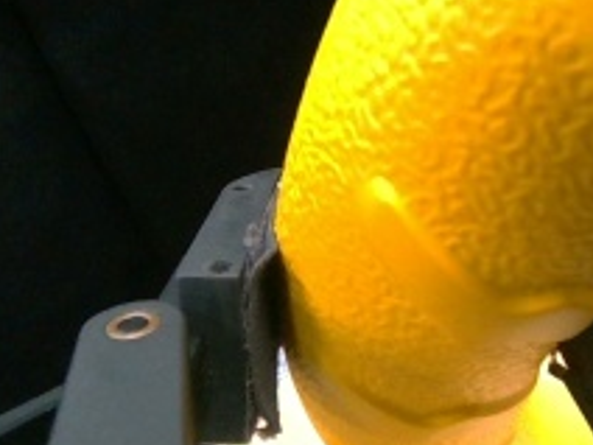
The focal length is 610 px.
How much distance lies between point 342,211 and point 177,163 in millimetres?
1153

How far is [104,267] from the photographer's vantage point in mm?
1177

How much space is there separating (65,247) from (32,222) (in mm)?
73

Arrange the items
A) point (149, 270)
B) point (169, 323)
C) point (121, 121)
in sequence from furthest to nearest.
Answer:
point (149, 270) → point (121, 121) → point (169, 323)

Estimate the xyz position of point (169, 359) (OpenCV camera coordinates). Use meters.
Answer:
(-0.014, 0.015, 0.069)

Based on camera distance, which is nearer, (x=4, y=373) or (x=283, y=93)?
(x=4, y=373)

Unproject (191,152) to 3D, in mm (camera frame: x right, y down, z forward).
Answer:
(-201, -137, 1202)

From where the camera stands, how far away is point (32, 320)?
1.132 meters

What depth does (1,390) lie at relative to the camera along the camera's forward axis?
1133 millimetres

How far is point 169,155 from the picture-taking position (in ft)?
3.888

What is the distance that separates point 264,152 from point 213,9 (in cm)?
30.0

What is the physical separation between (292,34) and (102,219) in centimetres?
51.1

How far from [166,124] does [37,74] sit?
0.759ft

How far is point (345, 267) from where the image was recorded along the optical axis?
0.253 ft

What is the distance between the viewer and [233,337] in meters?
0.078

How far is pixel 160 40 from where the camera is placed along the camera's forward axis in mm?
1115

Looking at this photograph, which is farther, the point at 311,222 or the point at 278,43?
the point at 278,43

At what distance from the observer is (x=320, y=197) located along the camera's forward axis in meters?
0.076

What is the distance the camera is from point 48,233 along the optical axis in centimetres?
111.4

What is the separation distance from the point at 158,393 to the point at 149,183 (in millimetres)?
1152

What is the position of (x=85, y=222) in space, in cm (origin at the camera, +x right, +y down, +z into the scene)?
(-37.7, -0.2, 114.0)

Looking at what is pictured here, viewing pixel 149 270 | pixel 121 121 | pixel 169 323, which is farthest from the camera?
pixel 149 270

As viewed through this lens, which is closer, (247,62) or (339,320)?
(339,320)
